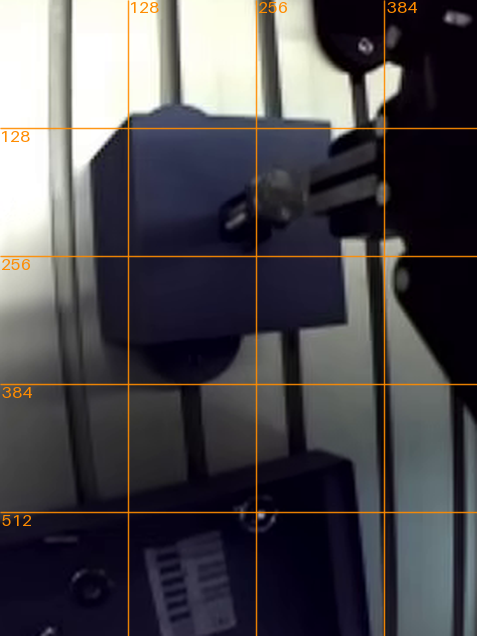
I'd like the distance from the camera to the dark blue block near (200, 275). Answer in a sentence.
The range from the camera to the dark blue block near (200, 275) is 0.215 m.

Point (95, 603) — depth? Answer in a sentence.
The z-distance from the camera to point (95, 603) is 0.261 m.

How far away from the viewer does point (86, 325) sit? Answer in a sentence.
From the viewpoint of this photo, point (86, 325) is 0.270 m away.

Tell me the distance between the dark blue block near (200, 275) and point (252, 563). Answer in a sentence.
Taking depth into account, the dark blue block near (200, 275) and point (252, 563) are 0.147 m apart.

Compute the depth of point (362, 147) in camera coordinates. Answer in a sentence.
The camera sees point (362, 147) at a depth of 0.147 m.

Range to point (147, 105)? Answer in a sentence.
Relative to the camera, point (147, 105) sits at a depth of 0.280 m.

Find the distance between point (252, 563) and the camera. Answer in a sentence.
Seen from the camera, point (252, 563) lies at a depth of 0.290 m.

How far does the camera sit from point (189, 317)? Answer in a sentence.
The distance from the camera to point (189, 317) is 0.214 m.

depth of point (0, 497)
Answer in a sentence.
Measured from the camera, point (0, 497) is 0.255 m away.

